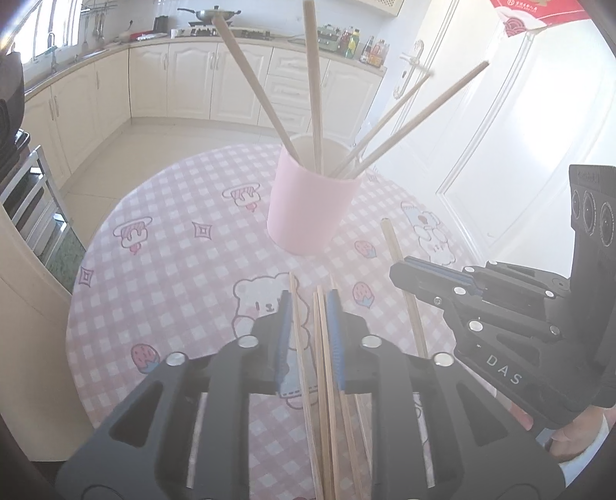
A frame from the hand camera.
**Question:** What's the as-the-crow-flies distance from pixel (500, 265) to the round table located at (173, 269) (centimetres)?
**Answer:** 28.3

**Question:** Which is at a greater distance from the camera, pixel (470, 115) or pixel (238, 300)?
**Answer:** pixel (470, 115)

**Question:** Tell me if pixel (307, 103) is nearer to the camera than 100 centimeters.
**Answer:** no

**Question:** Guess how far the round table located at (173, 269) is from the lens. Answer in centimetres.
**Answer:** 21.0

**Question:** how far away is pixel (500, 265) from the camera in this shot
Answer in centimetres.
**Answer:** 12.5

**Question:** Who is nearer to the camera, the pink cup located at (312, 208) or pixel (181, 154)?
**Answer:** pink cup located at (312, 208)

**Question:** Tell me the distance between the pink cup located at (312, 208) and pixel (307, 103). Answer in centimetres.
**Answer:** 168.3

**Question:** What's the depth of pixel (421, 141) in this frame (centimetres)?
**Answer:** 61.4

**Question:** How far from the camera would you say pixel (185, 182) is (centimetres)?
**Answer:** 29.0

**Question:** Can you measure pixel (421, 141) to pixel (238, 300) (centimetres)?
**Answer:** 66.4

